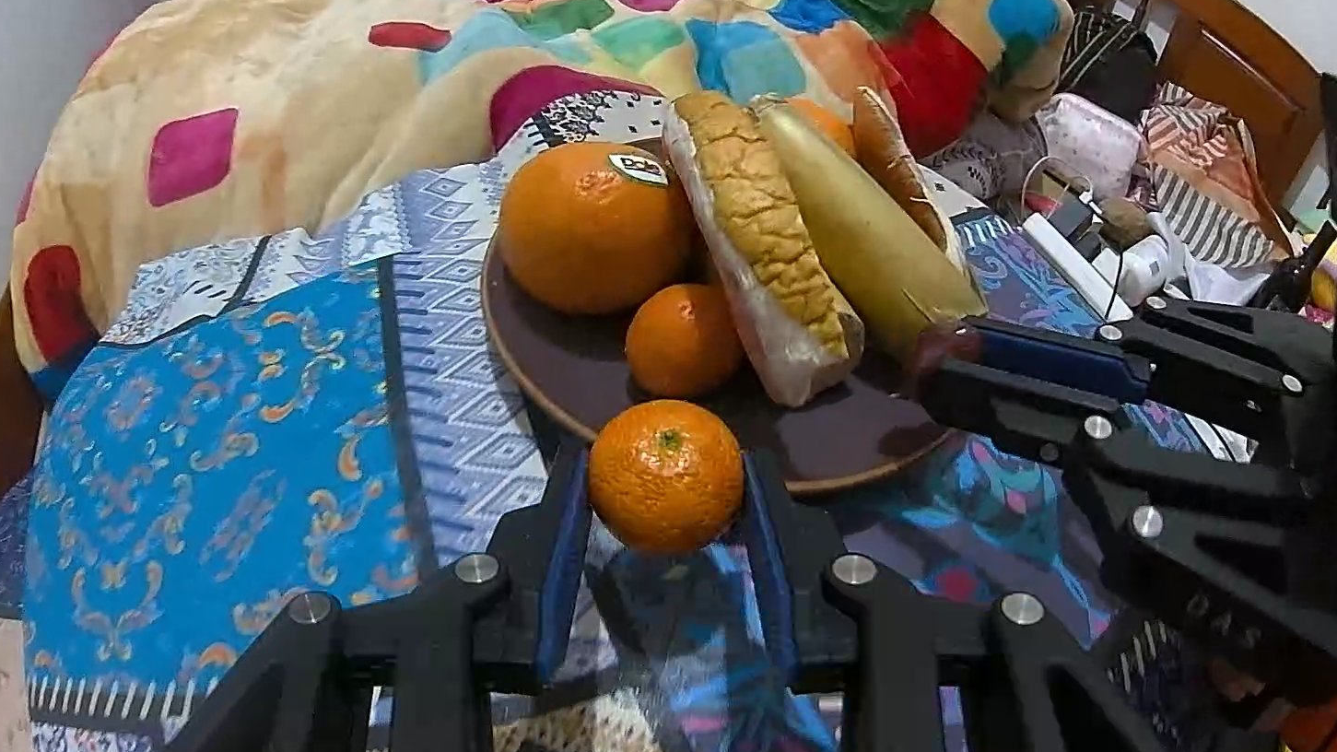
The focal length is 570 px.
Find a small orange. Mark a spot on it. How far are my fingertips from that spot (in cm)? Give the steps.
Where the fingertips would meet: pixel (666, 465), depth ≈ 13.1 cm
Small orange: pixel (663, 463), depth ≈ 10.7 cm
Forward = object depth - fingertip depth = 10.7 - 13.1 = -2.4 cm
Right of the fingertips ≈ -0.1 cm
Down from the fingertips ≈ -0.7 cm
Straight-line distance = √(forward² + right² + down²) = √((-2.4)² + (-0.1)² + (-0.7)²) = 2.5 cm
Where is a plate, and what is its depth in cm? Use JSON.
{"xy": [852, 433], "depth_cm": 16.9}
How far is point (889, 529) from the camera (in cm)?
15.7
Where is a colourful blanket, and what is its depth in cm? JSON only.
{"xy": [259, 100], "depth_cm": 35.2}
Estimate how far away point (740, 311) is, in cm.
14.0
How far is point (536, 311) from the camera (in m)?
0.195
